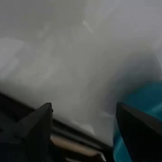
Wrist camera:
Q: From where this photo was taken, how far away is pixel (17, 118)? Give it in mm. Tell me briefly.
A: Estimated at 206 mm.
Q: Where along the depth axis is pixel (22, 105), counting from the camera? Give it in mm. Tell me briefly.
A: That's 218 mm.
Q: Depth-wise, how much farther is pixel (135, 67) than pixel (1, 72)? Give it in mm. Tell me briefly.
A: Roughly 70 mm.
